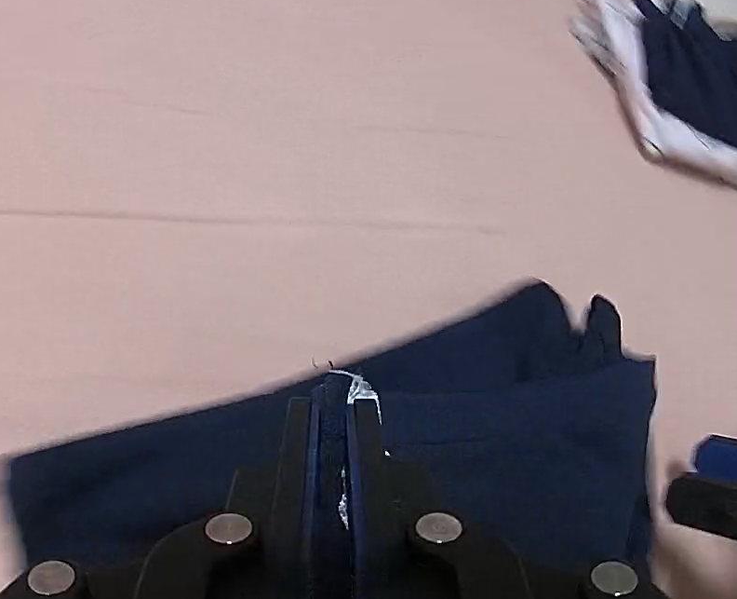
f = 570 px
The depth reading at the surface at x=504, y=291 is 9.6 inches.
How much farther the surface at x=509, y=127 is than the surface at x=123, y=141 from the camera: 3.5 inches.
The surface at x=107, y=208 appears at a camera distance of 8.0 inches.
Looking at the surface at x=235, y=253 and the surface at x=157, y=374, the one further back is the surface at x=235, y=253.
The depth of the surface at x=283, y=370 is 7.6 inches.
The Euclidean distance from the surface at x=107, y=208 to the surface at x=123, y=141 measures 1.5 inches.
